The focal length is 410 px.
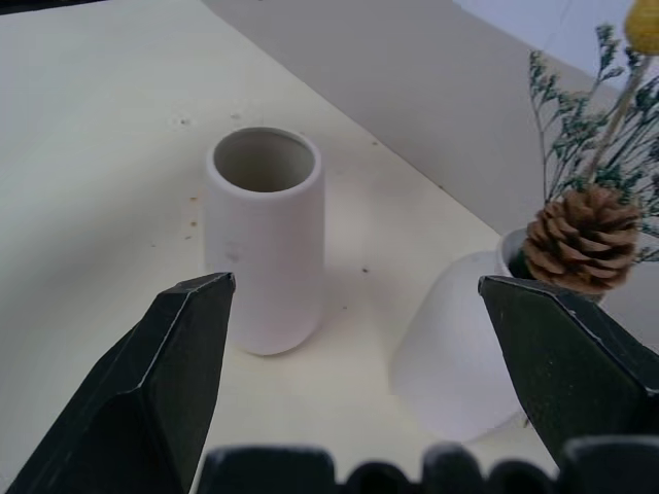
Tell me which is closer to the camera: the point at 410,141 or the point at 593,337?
the point at 593,337

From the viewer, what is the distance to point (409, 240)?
0.382 meters

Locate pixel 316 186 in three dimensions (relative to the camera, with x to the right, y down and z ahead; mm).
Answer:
(-4, -30, 206)

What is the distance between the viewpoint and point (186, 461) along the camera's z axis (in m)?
0.070

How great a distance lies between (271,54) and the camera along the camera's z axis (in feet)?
1.851

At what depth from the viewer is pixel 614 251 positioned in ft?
0.495

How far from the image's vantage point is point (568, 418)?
7.2 cm

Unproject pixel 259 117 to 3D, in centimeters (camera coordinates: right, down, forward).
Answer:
(-7.5, -14.9, 47.1)

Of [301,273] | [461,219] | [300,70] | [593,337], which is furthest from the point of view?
[300,70]

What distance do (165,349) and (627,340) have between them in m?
0.075

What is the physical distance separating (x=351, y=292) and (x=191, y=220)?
15.2 centimetres

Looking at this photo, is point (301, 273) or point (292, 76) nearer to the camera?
point (301, 273)

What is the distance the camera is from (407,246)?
376mm

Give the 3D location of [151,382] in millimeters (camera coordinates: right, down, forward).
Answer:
(-25, 20, 59)

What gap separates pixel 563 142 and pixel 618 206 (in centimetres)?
4.2

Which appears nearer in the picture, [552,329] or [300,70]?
[552,329]

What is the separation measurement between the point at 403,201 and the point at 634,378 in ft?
1.201

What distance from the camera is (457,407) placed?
0.231 metres

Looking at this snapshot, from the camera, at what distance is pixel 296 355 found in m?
0.290

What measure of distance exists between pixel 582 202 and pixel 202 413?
0.151 metres

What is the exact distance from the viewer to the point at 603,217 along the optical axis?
14.8 centimetres

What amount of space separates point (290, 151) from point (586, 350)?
17.8 centimetres

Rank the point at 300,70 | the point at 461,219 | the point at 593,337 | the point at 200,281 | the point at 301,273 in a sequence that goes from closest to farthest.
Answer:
the point at 593,337 → the point at 200,281 → the point at 301,273 → the point at 461,219 → the point at 300,70
